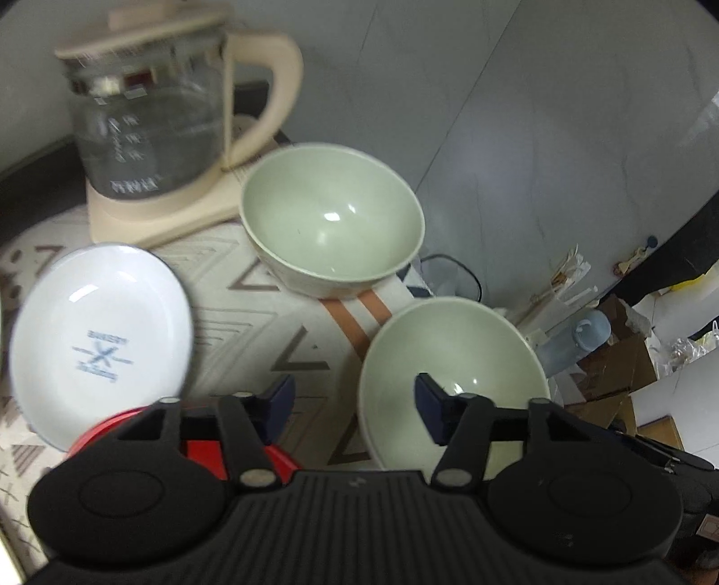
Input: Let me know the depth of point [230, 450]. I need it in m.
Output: I'd estimate 0.068 meters.
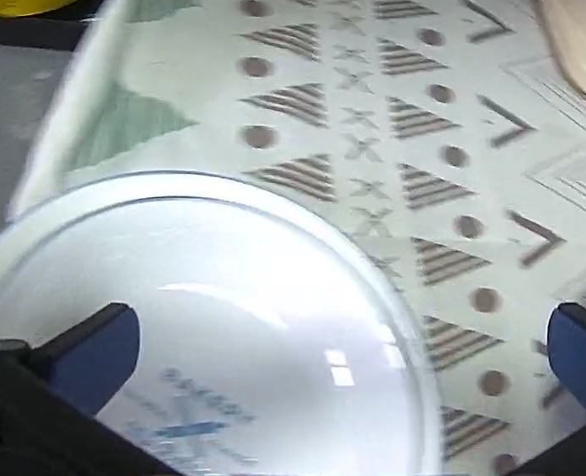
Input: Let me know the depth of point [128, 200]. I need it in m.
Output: I'd estimate 0.258 meters.
